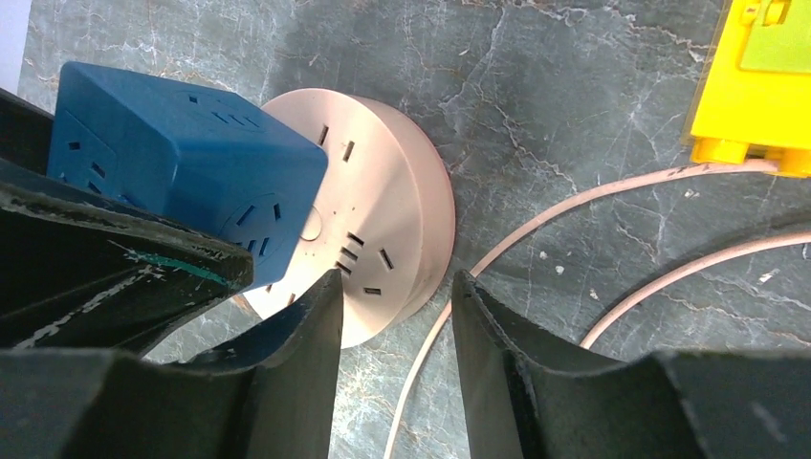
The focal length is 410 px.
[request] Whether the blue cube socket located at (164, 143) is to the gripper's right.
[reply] no
